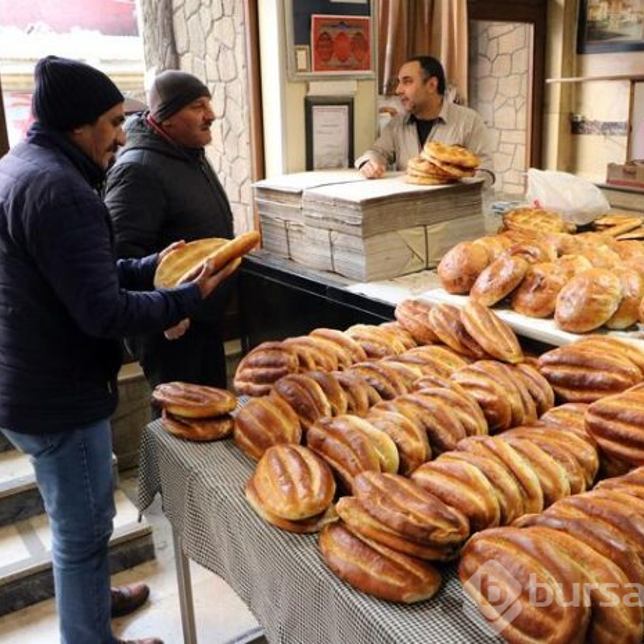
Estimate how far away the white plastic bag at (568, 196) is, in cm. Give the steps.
Edge pixels: (527, 172), (610, 210)
Physical size ≈ 39.0 cm
Size in pixels = √((610 - 527)² + (210 - 172)²) = 91 px
Focal length ≈ 720 px
Depth = focal length · physical size / size in pixels = 720 · 39.0 / 91 = 308.6 cm
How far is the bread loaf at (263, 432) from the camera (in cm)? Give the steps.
Edge pixels: (233, 428), (302, 428)
Physical size ≈ 16.2 cm
Size in pixels = 302 - 233 = 69 px
Depth = focal length · physical size / size in pixels = 720 · 16.2 / 69 = 169.0 cm
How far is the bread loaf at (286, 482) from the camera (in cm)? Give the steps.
Edge pixels: (249, 483), (336, 483)
Physical size ≈ 17.7 cm
Size in pixels = 336 - 249 = 87 px
Depth = focal length · physical size / size in pixels = 720 · 17.7 / 87 = 146.5 cm
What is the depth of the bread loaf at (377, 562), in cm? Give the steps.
Edge pixels: (317, 539), (436, 594)
Physical size ≈ 22.6 cm
Size in pixels = √((436 - 317)² + (594 - 539)²) = 131 px
Depth = focal length · physical size / size in pixels = 720 · 22.6 / 131 = 124.2 cm
